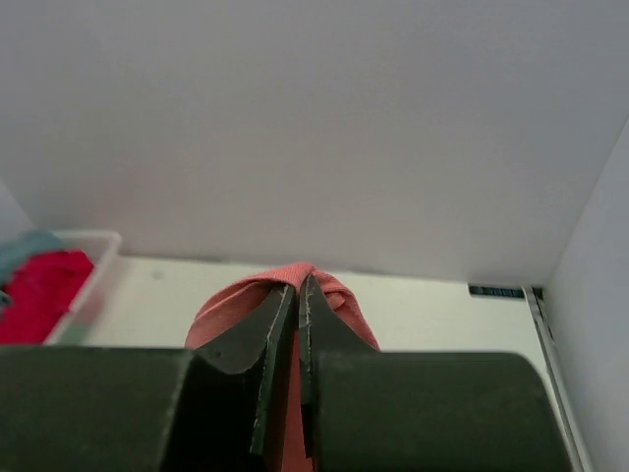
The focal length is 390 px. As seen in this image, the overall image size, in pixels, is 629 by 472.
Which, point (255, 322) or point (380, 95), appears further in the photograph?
point (380, 95)

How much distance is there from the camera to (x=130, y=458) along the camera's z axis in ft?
0.109

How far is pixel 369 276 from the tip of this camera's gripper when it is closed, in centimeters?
75.3

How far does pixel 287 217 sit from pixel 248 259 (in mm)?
180

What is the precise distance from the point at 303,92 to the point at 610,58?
1.402 feet

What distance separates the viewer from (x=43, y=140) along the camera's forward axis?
78.9 centimetres

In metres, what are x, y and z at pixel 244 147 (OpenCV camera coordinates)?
(-0.131, -0.174, 0.714)

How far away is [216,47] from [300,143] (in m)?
0.201

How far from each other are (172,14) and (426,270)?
2.184 ft

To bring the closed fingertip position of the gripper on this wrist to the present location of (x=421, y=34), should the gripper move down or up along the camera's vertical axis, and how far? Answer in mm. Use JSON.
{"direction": "up", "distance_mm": 304}

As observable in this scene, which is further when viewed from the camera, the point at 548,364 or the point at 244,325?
the point at 244,325

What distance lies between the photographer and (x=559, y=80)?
1.756 ft

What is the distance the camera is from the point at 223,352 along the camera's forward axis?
78mm

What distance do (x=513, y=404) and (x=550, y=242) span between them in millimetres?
816

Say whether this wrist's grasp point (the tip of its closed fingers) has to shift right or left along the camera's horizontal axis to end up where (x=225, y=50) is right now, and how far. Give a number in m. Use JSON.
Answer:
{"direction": "left", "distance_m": 0.133}

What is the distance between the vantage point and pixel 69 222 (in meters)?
0.957

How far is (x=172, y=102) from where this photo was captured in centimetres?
67.6

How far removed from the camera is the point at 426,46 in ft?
1.766

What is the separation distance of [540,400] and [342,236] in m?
0.789

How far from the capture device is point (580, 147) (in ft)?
1.947

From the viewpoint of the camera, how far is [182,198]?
830 millimetres

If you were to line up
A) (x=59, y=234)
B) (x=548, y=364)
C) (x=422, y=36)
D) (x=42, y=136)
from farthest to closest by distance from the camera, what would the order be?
1. (x=59, y=234)
2. (x=42, y=136)
3. (x=422, y=36)
4. (x=548, y=364)

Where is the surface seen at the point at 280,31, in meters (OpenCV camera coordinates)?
(-0.050, -0.308, 0.562)

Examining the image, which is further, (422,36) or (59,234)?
(59,234)

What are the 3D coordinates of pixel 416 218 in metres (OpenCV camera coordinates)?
(0.198, -0.045, 0.750)

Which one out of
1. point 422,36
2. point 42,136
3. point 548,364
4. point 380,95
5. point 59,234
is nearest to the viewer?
point 548,364

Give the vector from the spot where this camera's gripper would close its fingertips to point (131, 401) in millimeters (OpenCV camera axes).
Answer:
(-10, -2, -116)
